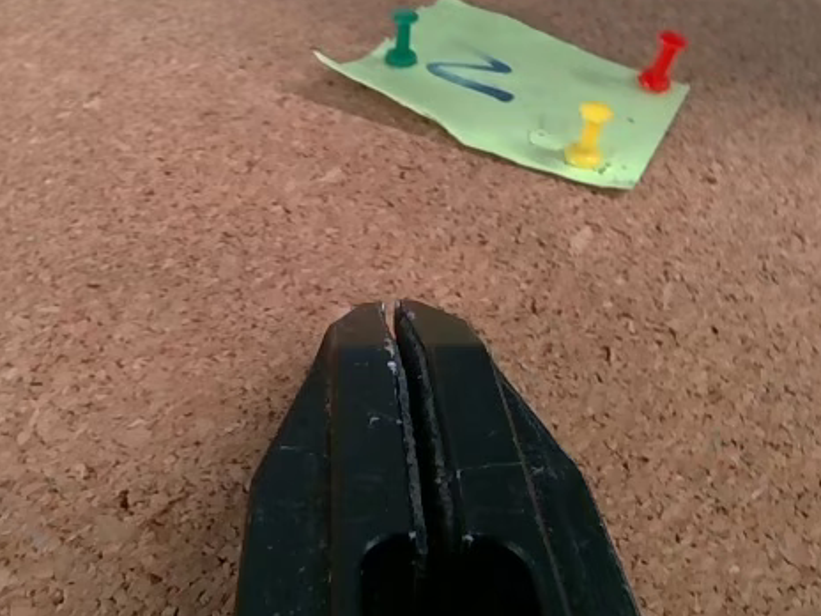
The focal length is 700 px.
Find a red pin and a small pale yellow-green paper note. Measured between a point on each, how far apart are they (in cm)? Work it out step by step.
Red pin: at (660, 59), depth ≈ 16.1 cm
Small pale yellow-green paper note: at (505, 82), depth ≈ 16.5 cm
Offset across the image ≈ 3.6 cm
Depth offset = 16.5 - 16.1 = 0.4 cm
Total distance = sqrt(offset across the image^2 + depth offset^2) = sqrt(3.6^2 + 0.4^2) = 3.6 cm
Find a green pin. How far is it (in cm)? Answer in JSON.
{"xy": [404, 34], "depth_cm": 17.3}
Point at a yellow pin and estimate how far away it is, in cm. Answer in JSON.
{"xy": [588, 135], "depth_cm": 14.7}
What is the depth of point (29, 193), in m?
0.136
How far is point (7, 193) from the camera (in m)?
0.137
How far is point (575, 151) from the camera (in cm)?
14.5
